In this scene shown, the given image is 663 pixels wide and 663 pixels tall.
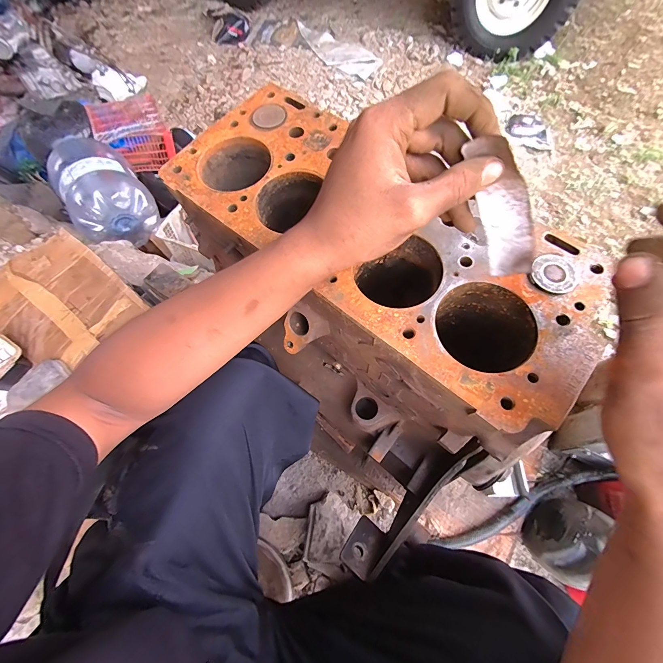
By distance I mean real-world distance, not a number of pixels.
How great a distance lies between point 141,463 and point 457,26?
2.60m

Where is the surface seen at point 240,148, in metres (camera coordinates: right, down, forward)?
(-0.105, -0.211, 0.363)

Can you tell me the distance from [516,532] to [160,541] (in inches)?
25.15

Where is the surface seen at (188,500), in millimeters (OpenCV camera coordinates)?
(-142, 167, 313)

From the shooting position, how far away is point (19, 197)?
1130 millimetres

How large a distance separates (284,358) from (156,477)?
0.28 m

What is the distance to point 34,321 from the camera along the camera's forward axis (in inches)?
27.85

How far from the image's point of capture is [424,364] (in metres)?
0.25

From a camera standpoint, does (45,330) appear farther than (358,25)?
No

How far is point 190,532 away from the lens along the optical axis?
32.0cm

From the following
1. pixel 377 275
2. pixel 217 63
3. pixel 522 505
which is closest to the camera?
pixel 377 275

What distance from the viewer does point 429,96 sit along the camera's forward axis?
0.17m

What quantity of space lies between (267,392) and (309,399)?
2.19 inches

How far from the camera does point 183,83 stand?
1.98m

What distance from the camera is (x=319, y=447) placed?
689 millimetres

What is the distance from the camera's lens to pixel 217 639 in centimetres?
32.9

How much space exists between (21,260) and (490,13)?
247.7 centimetres

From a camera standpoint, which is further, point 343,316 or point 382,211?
point 343,316

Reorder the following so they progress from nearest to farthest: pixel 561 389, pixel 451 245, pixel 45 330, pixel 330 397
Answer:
1. pixel 561 389
2. pixel 451 245
3. pixel 330 397
4. pixel 45 330

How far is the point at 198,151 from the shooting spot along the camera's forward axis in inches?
13.40

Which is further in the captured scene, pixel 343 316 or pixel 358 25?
pixel 358 25

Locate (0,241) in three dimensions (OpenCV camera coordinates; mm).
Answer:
(-919, -250, 874)

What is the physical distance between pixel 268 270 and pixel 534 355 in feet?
0.69
